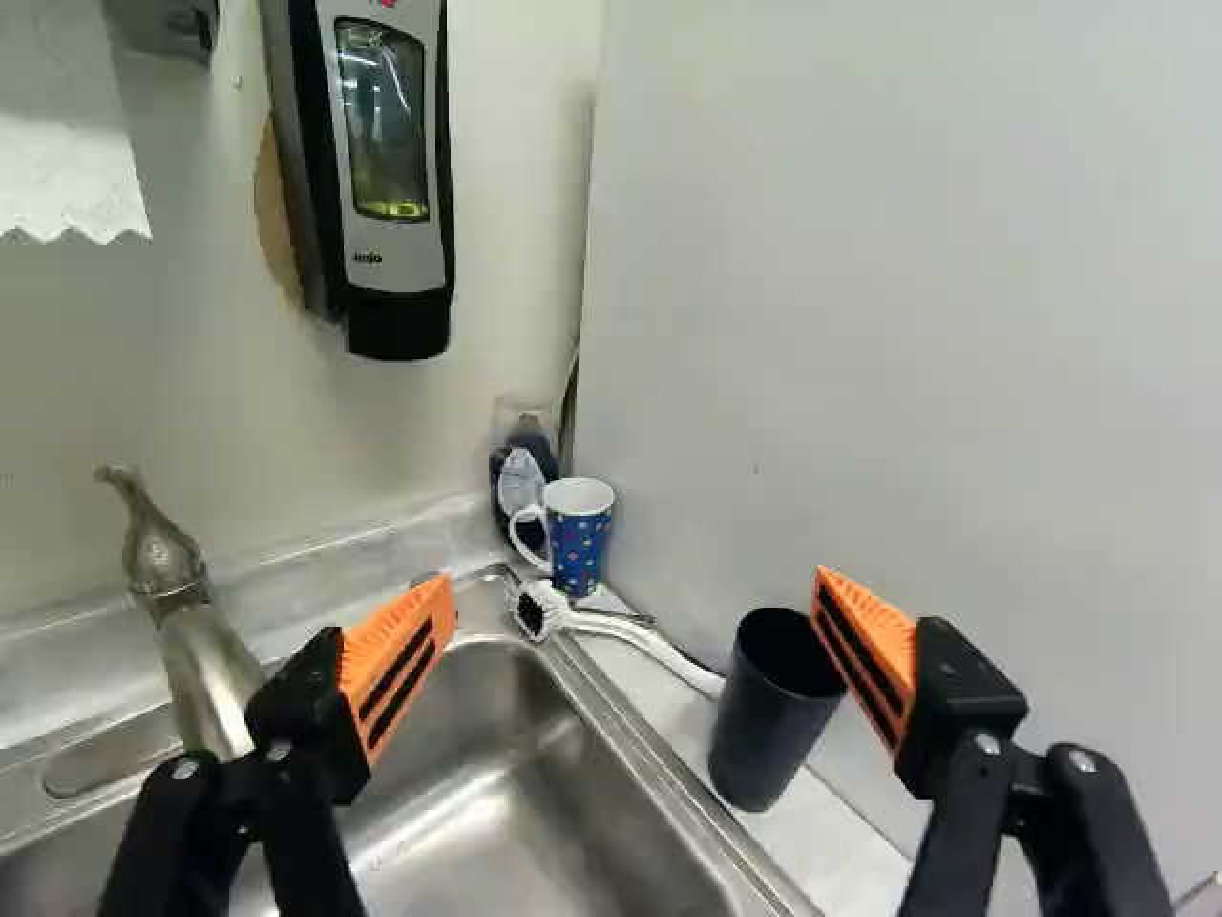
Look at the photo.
### If you sort the blue dotted mug and the faucet by negative x ascending, which is at index 0, the faucet or the blue dotted mug?
A: the blue dotted mug B: the faucet
A

### Knock the black cup into the blue dotted mug: which way does the blue dotted mug go on camera, right or left?
A: left B: right
A

### Would the blue dotted mug need a longer hook than the faucet to pull it in to the camera?
A: no B: yes
B

### Advising a photographer using on-camera flash on two matching objects: which risks being underexposed, the faucet or the blue dotted mug?
A: the faucet B: the blue dotted mug
B

### If this photo were printed on clear film and viewed from the back, would the black cup be on the left or right of the faucet?
A: left B: right
A

